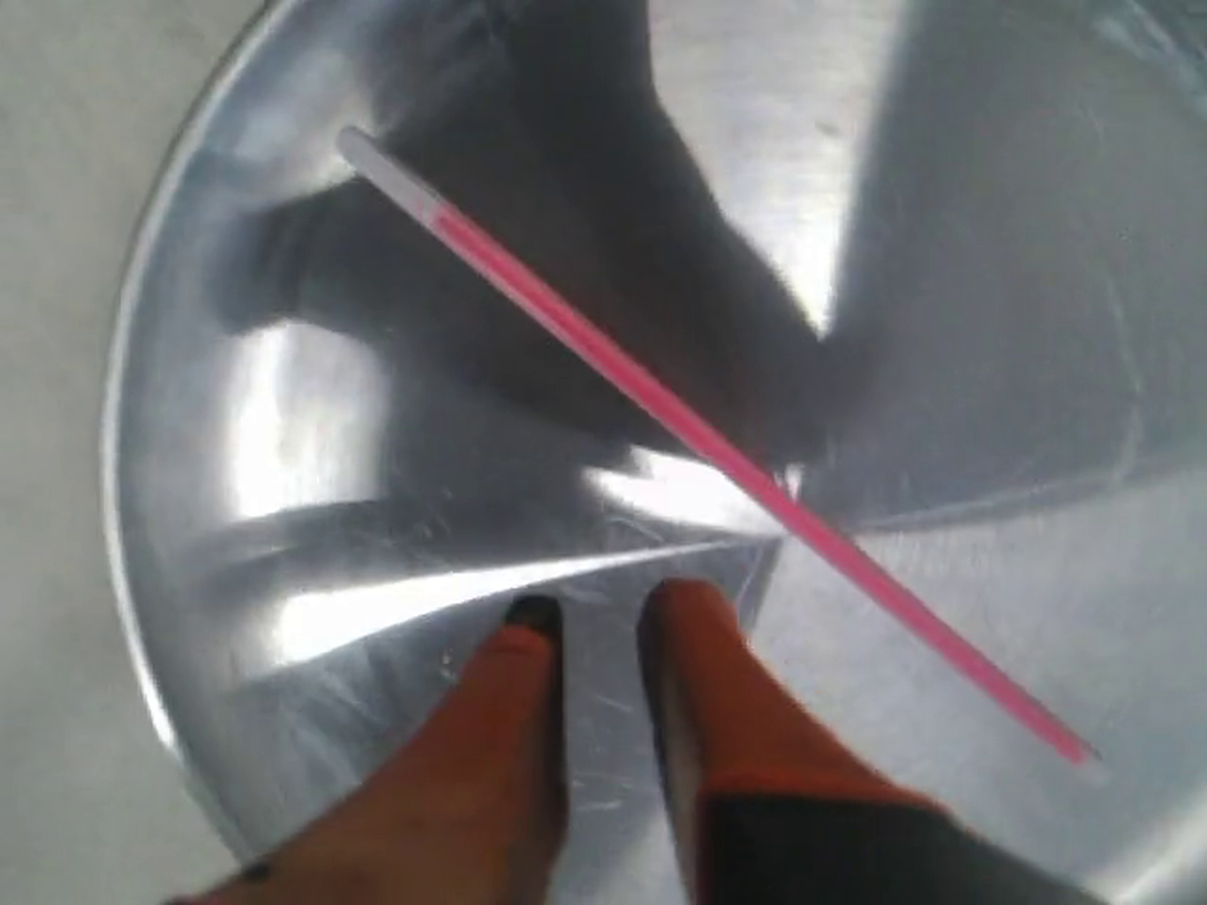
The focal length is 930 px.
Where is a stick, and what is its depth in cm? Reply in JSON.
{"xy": [698, 427], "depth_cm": 18.0}
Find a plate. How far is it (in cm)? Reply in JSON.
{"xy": [210, 455], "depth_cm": 18.5}
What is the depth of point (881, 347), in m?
0.174
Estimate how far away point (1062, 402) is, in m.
0.171
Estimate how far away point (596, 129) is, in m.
0.166
